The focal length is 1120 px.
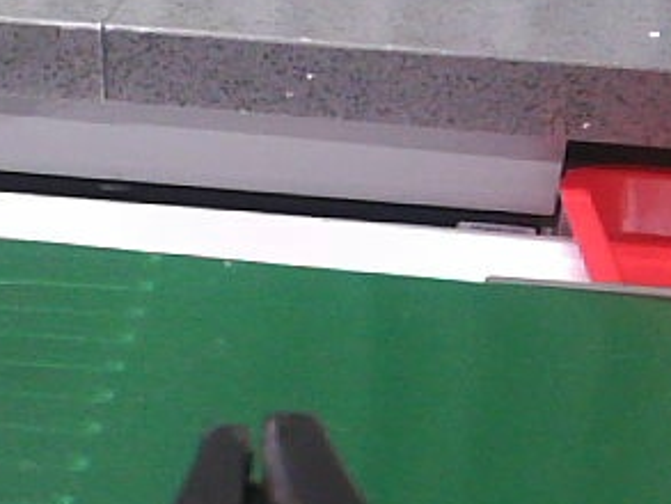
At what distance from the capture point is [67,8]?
1.743 ft

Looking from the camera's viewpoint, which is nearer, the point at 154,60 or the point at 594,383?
the point at 594,383

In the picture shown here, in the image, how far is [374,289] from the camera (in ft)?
1.197

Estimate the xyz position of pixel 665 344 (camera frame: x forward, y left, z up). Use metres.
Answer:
(0.351, -0.100, -0.028)

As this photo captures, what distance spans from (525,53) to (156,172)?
192 millimetres

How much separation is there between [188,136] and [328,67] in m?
0.084

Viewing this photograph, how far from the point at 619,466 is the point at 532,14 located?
0.312 metres

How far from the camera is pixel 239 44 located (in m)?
0.509

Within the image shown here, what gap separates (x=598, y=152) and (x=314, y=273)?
210mm

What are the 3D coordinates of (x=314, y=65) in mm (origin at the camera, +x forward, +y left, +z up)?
(510, 9, 86)

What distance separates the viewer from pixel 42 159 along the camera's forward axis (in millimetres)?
566

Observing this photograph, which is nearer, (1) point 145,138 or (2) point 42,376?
(2) point 42,376

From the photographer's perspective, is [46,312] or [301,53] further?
[301,53]

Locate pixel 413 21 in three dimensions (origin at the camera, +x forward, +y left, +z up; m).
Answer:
(0.540, -0.037, 0.111)

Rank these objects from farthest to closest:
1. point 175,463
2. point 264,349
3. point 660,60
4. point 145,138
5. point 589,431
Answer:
point 145,138 > point 660,60 > point 264,349 > point 589,431 > point 175,463

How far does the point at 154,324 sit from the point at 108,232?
0.200 meters

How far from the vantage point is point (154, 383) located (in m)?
0.313

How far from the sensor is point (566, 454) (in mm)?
300

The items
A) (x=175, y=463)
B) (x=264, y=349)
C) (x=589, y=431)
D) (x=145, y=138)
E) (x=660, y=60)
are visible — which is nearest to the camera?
(x=175, y=463)

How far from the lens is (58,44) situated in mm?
517

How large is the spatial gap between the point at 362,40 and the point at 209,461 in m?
0.425

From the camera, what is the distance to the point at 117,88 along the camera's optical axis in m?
0.525

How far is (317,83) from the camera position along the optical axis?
1.686ft
